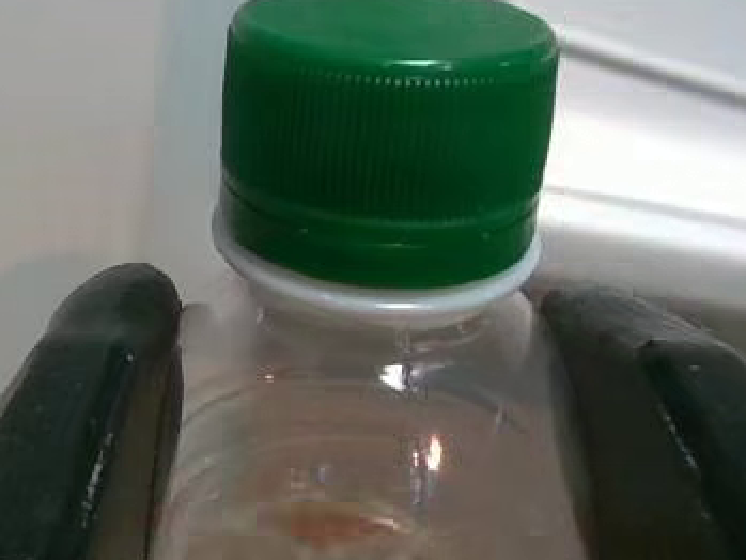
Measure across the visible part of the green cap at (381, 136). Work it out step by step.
Real size: about 2.9 cm
Opposite edges: (223, 120), (546, 153)
Size in the image = sqrt((546 - 223)^2 + (153 - 120)^2) = 325 px
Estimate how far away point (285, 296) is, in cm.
7.9
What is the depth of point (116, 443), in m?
0.066
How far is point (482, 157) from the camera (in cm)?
7.1
